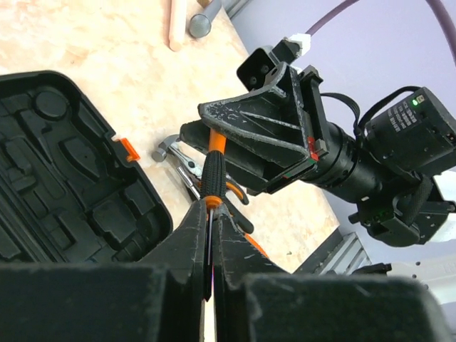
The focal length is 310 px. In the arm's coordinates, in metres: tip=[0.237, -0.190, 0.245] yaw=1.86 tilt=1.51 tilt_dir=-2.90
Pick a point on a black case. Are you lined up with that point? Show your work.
Black case: pixel (26, 192)
Spot straight below the gripper: (208, 211)
Gap right in the picture ≈ -0.060 m
Gap up in the picture ≈ 0.093 m
Picture right, in the arm's axes = (cos(yaw), sin(yaw)) = (cos(1.86), sin(1.86)) = (-0.285, 0.958)
Picture up, in the arm's axes = (-sin(yaw), cos(yaw)) = (-0.958, -0.285)
Move = gap right * picture right + gap up * picture up = -0.060 * (-0.285, 0.958) + 0.093 * (-0.958, -0.285) = (-0.072, -0.084) m
Goal = tip + move = (0.237, -0.190) + (-0.072, -0.084) = (0.165, -0.274) m
Length of the move = sqrt((-0.072)^2 + (-0.084)^2) = 0.111 m
Lined up (within 0.02 m)? 0.111 >= 0.02, so no
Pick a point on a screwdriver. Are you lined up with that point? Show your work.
Screwdriver: pixel (214, 167)
Spot straight below the gripper: (208, 211)
Gap right in the picture ≈ -0.002 m
Gap up in the picture ≈ 0.021 m
Picture right, in the arm's axes = (cos(yaw), sin(yaw)) = (cos(1.86), sin(1.86)) = (-0.285, 0.958)
Picture up, in the arm's axes = (-sin(yaw), cos(yaw)) = (-0.958, -0.285)
Move = gap right * picture right + gap up * picture up = -0.002 * (-0.285, 0.958) + 0.021 * (-0.958, -0.285) = (-0.020, -0.008) m
Goal = tip + move = (0.237, -0.190) + (-0.020, -0.008) = (0.217, -0.198) m
Length of the move = sqrt((-0.020)^2 + (-0.008)^2) = 0.022 m
Lined up (within 0.02 m)? 0.022 >= 0.02, so no
